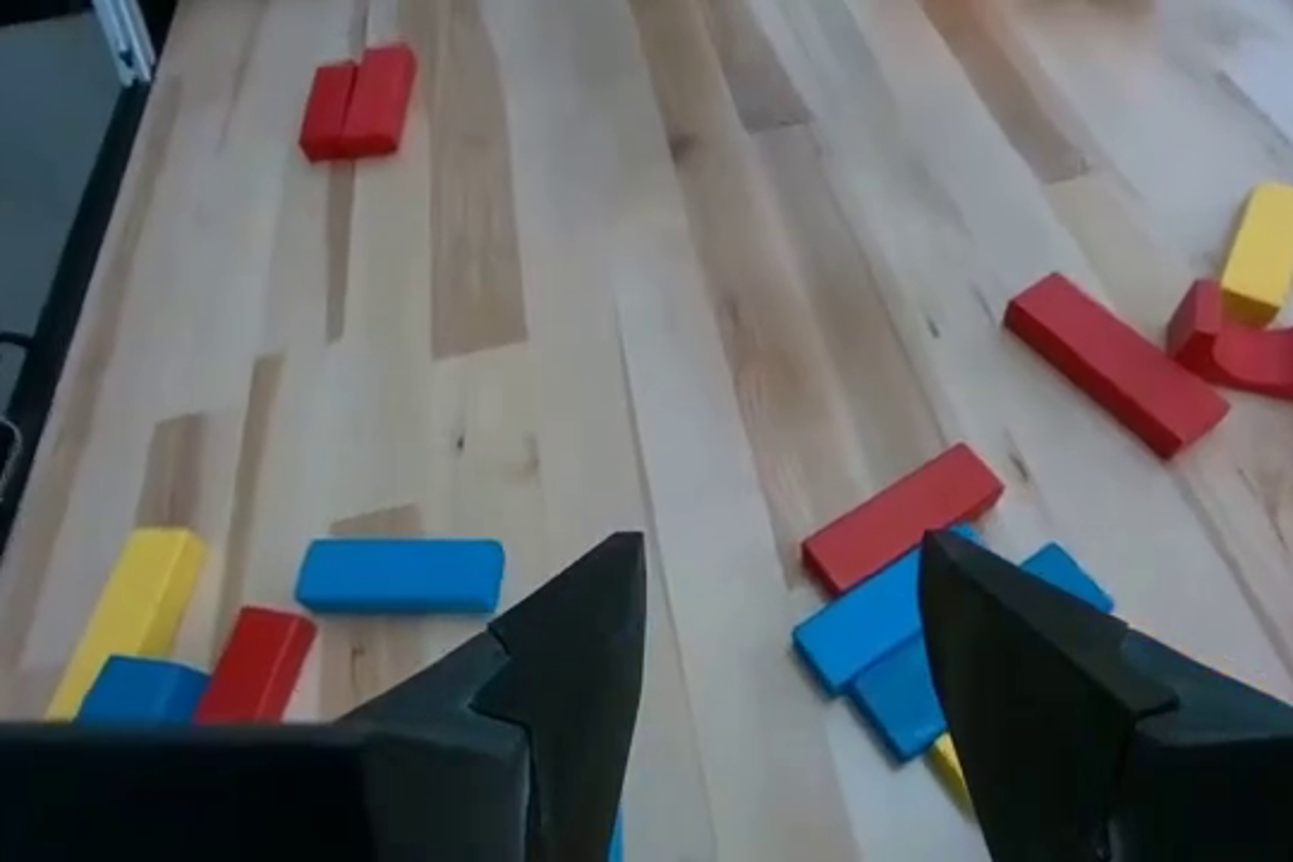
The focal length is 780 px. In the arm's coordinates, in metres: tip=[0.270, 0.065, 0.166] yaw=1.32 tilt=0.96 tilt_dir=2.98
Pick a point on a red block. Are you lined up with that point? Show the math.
Red block: at (947, 492)
Where the gripper would land if lowered vertically: (803, 795)
Offset right in the image ≈ 0.059 m
Offset up in the image ≈ 0.101 m
Image right, in the arm's axes = (cos(yaw), sin(yaw)) = (cos(1.32), sin(1.32)) = (0.248, 0.969)
Image up, in the arm's axes = (-sin(yaw), cos(yaw)) = (-0.969, 0.248)
Move = offset right × image right + offset up × image up = 0.059 × (0.248, 0.969) + 0.101 × (-0.969, 0.248) = (-0.083, 0.082) m
New position = tip + move = (0.270, 0.065) + (-0.083, 0.082) = (0.187, 0.147) m
Length of the move = √((-0.083)² + 0.082²) = 0.117 m
Lined up (within 0.02 m)? 0.117 ≥ 0.02, so no
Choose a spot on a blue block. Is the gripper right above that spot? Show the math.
Blue block: at (367, 575)
Where the gripper would land if lowered vertically: (803, 795)
Offset right in the image ≈ -0.157 m
Offset up in the image ≈ 0.073 m
Image right, in the arm's axes = (cos(yaw), sin(yaw)) = (cos(1.32), sin(1.32)) = (0.248, 0.969)
Image up, in the arm's axes = (-sin(yaw), cos(yaw)) = (-0.969, 0.248)
Move = offset right × image right + offset up × image up = -0.157 × (0.248, 0.969) + 0.073 × (-0.969, 0.248) = (-0.110, -0.134) m
New position = tip + move = (0.270, 0.065) + (-0.110, -0.134) = (0.160, -0.069) m
Length of the move = √((-0.110)² + (-0.134)²) = 0.173 m
Lined up (within 0.02 m)? 0.173 ≥ 0.02, so no
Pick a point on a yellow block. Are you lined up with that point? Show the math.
Yellow block: at (132, 623)
Where the gripper would land if lowered vertically: (803, 795)
Offset right in the image ≈ -0.246 m
Offset up in the image ≈ 0.057 m
Image right, in the arm's axes = (cos(yaw), sin(yaw)) = (cos(1.32), sin(1.32)) = (0.248, 0.969)
Image up, in the arm's axes = (-sin(yaw), cos(yaw)) = (-0.969, 0.248)
Move = offset right × image right + offset up × image up = -0.246 × (0.248, 0.969) + 0.057 × (-0.969, 0.248) = (-0.116, -0.224) m
New position = tip + move = (0.270, 0.065) + (-0.116, -0.224) = (0.154, -0.159) m
Length of the move = √((-0.116)² + (-0.224)²) = 0.252 m
Lined up (within 0.02 m)? 0.252 ≥ 0.02, so no
